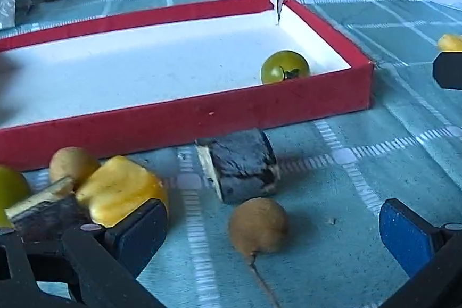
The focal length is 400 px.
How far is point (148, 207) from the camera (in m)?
0.12
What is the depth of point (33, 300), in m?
0.06
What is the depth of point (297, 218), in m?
0.19
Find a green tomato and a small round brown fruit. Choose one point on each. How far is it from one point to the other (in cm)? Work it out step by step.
Green tomato: pixel (282, 66), depth ~ 27.1 cm
Small round brown fruit: pixel (72, 162), depth ~ 18.1 cm
Difference in the image plane ~ 12.1 cm
Depth difference = 27.1 - 18.1 = 9.0 cm
Distance = sqrt(difference in the image plane**2 + depth difference**2) = sqrt(12.1**2 + 9.0**2) = 15.1 cm
